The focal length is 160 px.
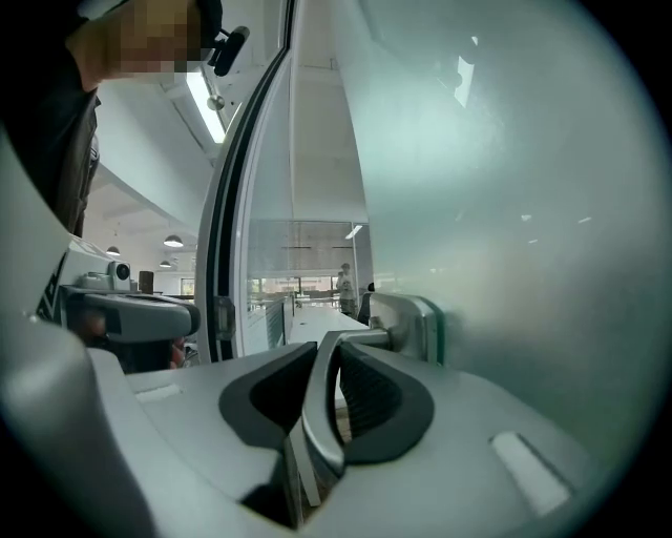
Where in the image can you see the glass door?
(504,211)

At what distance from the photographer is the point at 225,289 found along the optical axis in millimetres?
244

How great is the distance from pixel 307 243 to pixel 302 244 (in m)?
0.09

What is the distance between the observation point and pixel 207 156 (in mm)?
2324

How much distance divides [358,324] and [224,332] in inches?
48.05

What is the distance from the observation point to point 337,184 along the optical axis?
3358 millimetres

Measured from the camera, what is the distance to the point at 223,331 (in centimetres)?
23.0

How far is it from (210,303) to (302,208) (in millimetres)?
3294

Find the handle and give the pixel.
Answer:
(320, 415)

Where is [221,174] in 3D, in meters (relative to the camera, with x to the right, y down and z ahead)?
(-0.227, -0.184, 0.255)

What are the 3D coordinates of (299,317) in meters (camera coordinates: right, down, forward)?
(-0.381, 0.578, 1.710)

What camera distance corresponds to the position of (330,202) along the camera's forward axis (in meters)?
3.32

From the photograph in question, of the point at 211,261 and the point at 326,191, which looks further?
the point at 326,191

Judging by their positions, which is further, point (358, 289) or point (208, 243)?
point (358, 289)

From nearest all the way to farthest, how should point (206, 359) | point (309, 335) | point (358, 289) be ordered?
1. point (206, 359)
2. point (309, 335)
3. point (358, 289)

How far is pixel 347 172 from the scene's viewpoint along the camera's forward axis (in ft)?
11.20

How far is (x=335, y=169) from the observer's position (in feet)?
11.03

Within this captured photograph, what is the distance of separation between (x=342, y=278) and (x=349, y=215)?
1.37m

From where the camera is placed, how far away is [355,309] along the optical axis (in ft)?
10.30
